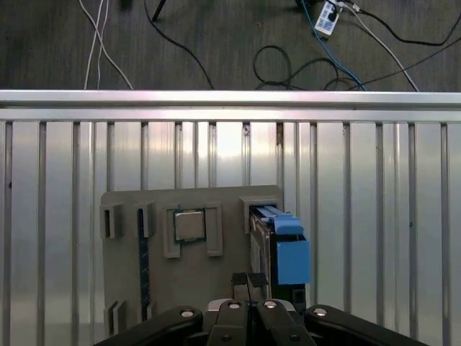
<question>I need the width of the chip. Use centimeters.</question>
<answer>3 centimeters</answer>
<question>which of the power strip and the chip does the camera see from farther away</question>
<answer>the power strip</answer>
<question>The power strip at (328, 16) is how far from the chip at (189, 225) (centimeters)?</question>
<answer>121 centimeters</answer>
